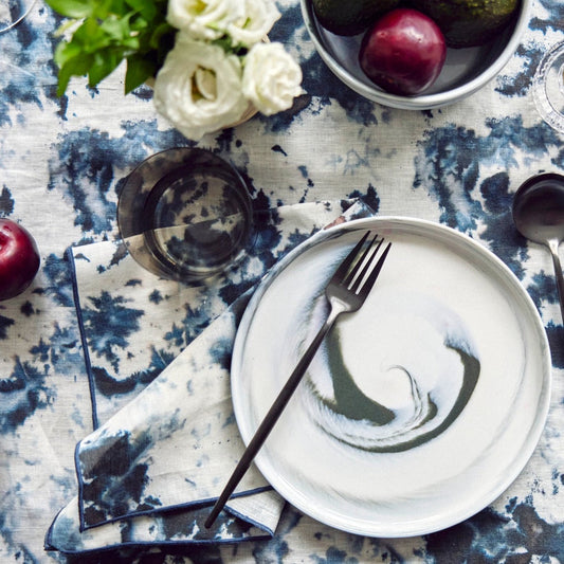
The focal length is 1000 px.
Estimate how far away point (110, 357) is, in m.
0.661
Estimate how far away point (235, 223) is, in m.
0.651
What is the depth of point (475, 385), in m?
0.646
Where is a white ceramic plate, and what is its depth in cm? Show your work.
Pixel: (397, 383)
Edges: (257, 462), (530, 304)
Apparent size = sqrt((530 - 257)^2 + (462 - 304)^2) = 315 px
True size ≈ 20.4 cm
Depth = focal length * true size / apparent size = 1000 * 20.4 / 315 = 64.8 cm
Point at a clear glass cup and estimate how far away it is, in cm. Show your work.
Pixel: (185, 214)
Edges: (125, 182), (247, 247)
Apparent size = sqrt((247 - 125)^2 + (247 - 182)^2) = 138 px
True size ≈ 9.0 cm
Depth = focal length * true size / apparent size = 1000 * 9.0 / 138 = 65.2 cm
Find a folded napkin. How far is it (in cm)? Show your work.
Pixel: (169, 397)
Edges: (128, 543), (258, 213)
Apparent size = sqrt((258 - 128)^2 + (543 - 213)^2) = 355 px
True size ≈ 23.1 cm
Depth = focal length * true size / apparent size = 1000 * 23.1 / 355 = 65.1 cm
